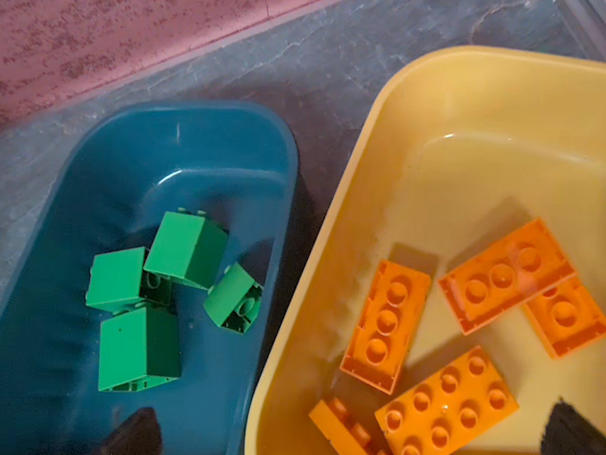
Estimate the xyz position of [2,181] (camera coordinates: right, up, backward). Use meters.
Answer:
(-0.274, 0.042, -0.396)

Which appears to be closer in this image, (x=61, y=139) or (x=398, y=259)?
(x=398, y=259)

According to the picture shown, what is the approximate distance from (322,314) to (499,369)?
100 millimetres

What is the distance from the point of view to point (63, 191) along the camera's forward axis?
27.1 centimetres

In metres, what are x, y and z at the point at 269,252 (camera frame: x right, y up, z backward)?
(-0.021, -0.016, -0.276)

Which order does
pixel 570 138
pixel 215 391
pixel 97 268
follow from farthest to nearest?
pixel 97 268 > pixel 215 391 > pixel 570 138

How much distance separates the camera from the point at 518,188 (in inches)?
9.12

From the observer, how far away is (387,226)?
0.250 metres

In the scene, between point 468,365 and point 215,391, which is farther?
point 215,391

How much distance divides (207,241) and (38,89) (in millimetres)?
293

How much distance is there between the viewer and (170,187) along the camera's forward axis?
0.320 metres

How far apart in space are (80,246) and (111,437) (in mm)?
225

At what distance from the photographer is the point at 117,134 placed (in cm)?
28.3

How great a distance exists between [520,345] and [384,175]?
11.7cm

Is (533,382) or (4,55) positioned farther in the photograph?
(4,55)

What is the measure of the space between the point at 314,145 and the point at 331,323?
0.132 meters

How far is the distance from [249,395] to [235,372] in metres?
0.075

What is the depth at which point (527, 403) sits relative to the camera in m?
0.196

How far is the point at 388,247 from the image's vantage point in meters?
0.248

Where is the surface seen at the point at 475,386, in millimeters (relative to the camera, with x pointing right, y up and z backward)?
(86, -74, -191)

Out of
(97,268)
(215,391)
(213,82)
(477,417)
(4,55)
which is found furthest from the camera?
(4,55)

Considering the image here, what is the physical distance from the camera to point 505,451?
19.3cm

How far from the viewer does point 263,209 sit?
288 millimetres
